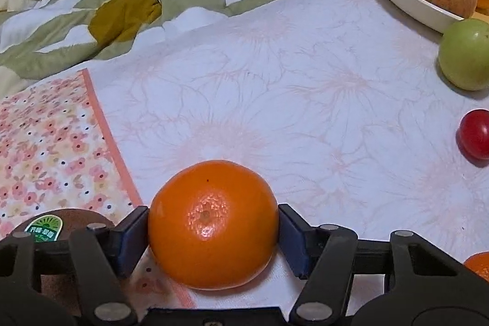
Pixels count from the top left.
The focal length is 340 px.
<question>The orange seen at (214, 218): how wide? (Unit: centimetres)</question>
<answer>5.3 cm</answer>
